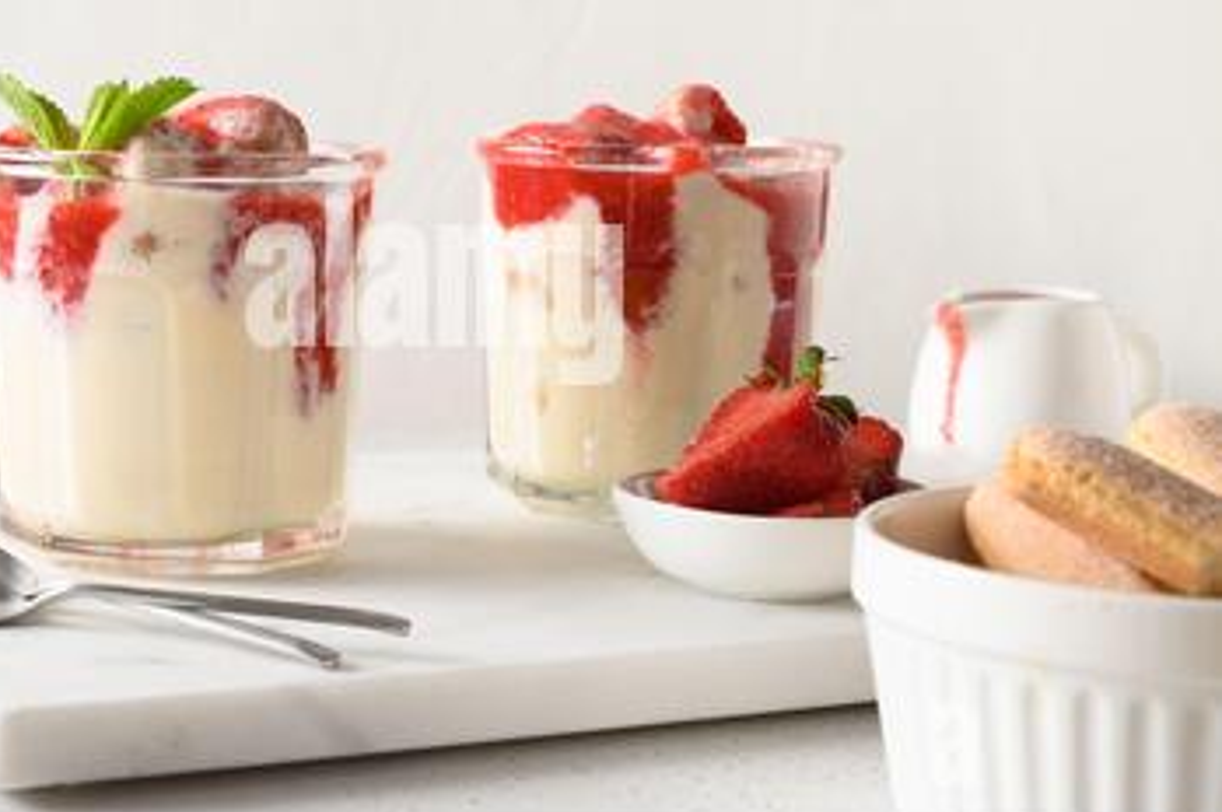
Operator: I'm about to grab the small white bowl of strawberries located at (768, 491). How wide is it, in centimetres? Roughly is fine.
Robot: I'd say 6 cm.
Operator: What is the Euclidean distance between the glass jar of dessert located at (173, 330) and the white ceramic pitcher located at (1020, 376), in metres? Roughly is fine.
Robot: I get 0.27 m.
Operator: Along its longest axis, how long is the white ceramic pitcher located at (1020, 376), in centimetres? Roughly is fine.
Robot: Maybe 7 cm.
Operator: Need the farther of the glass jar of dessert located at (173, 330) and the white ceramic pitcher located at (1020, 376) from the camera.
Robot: The white ceramic pitcher, I'd say.
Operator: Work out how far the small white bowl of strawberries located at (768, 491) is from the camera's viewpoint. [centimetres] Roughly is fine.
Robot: It's roughly 89 cm from the lens.
